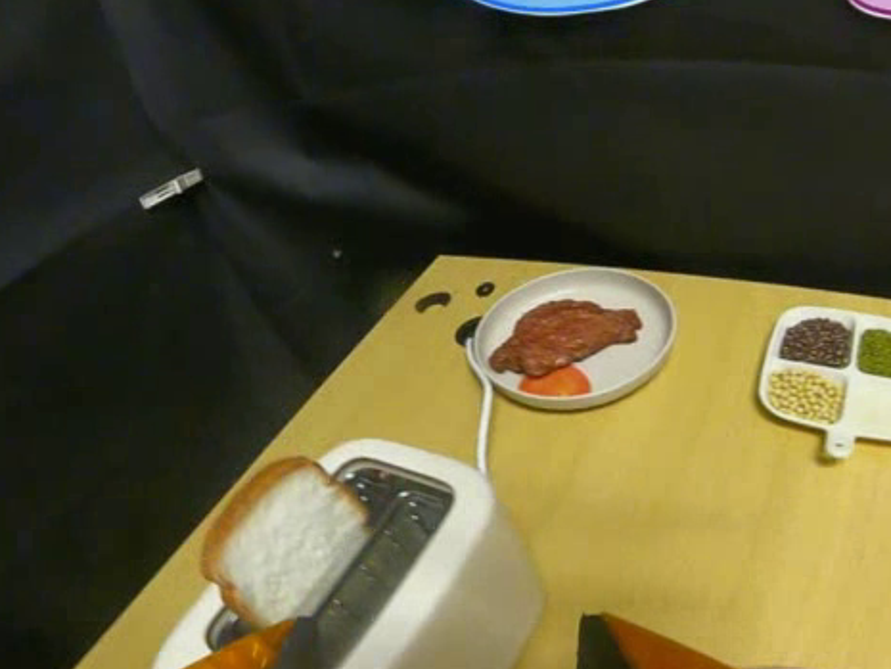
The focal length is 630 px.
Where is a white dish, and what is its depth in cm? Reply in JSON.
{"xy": [627, 363], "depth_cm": 57.4}
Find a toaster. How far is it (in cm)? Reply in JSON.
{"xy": [430, 602], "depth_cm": 27.0}
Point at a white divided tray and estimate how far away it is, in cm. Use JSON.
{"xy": [890, 405], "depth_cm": 43.1}
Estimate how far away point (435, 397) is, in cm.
62.3
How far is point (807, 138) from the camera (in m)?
0.492
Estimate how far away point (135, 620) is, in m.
0.502
